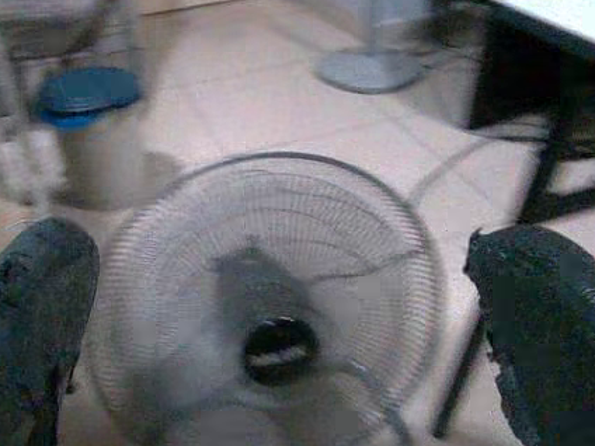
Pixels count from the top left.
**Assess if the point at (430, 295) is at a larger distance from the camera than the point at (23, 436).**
yes

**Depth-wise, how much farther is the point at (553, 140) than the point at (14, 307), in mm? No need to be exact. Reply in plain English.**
Estimated 494 mm.

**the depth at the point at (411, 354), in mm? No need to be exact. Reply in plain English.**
It's 750 mm away.

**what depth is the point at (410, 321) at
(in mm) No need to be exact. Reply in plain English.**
Approximately 732 mm.

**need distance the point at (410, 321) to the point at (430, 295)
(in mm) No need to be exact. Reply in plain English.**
It's about 45 mm.

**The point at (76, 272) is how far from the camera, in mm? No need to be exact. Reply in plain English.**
Around 88 mm.

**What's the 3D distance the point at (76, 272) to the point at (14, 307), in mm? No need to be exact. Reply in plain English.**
approx 19 mm

